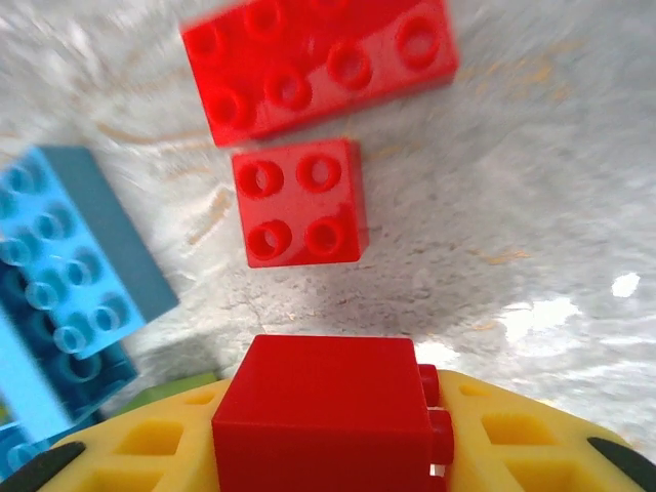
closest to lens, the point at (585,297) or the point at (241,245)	the point at (585,297)
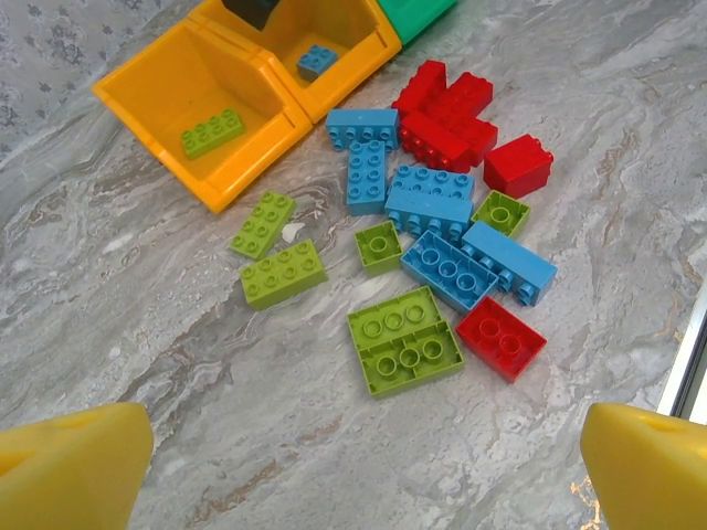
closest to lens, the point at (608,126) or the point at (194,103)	the point at (608,126)
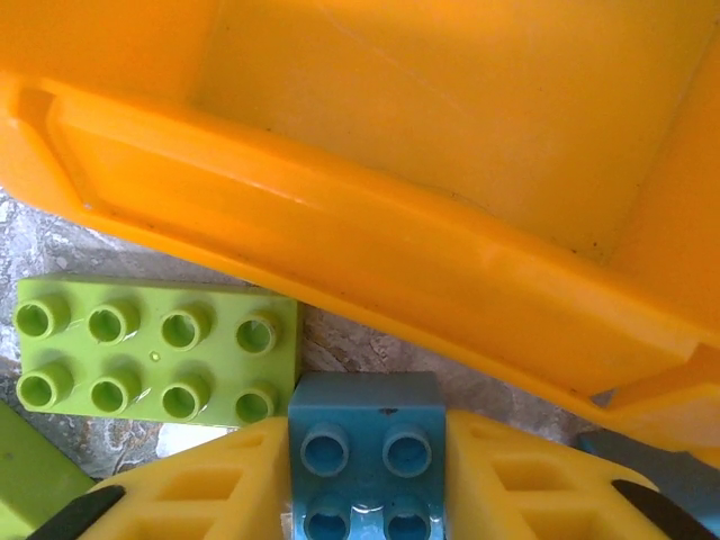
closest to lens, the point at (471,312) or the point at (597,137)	the point at (471,312)
